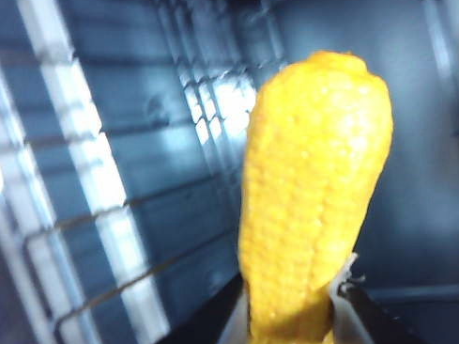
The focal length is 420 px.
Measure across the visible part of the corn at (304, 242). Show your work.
Physical size ≈ 3.2 cm
Edges: (239, 235), (352, 248)
Apparent size = √((352 - 239)² + (248 - 235)²) = 114 px
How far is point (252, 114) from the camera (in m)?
0.110
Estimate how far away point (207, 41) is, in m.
0.271
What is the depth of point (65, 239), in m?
0.189
